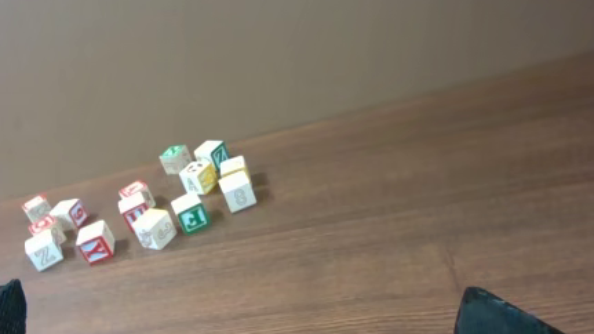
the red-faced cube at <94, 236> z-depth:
0.478 metres
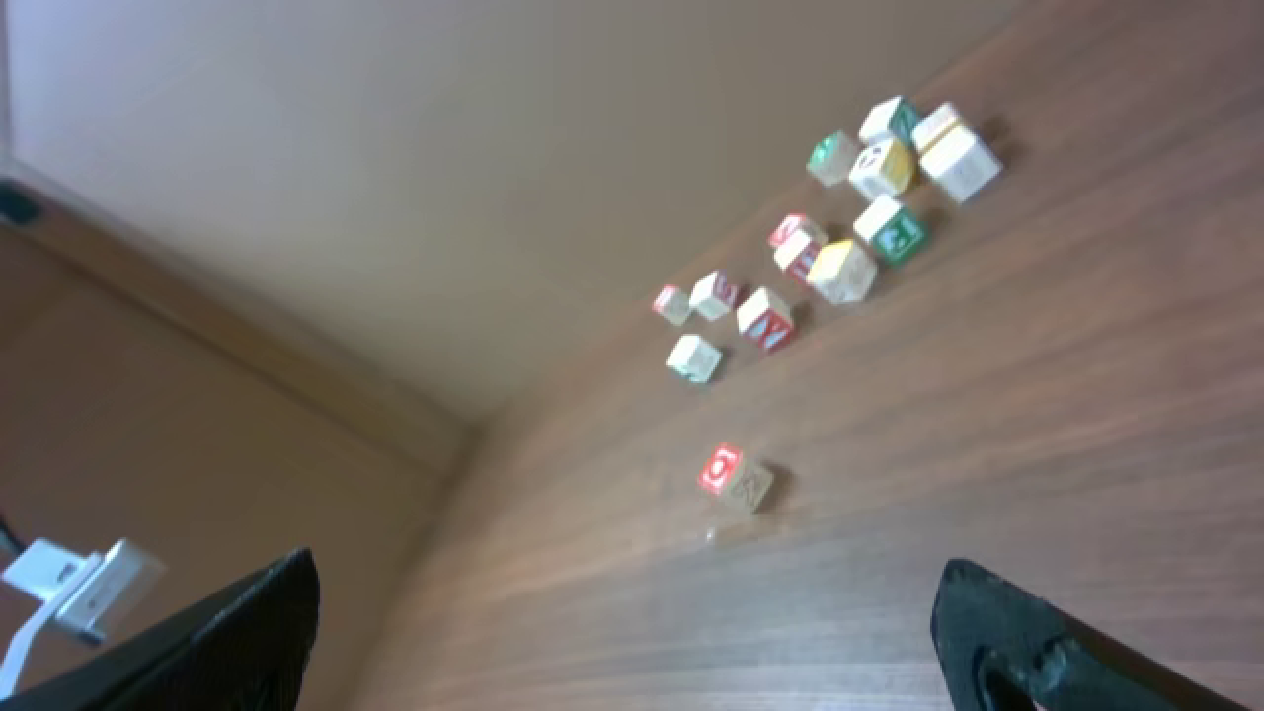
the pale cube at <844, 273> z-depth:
0.430 metres
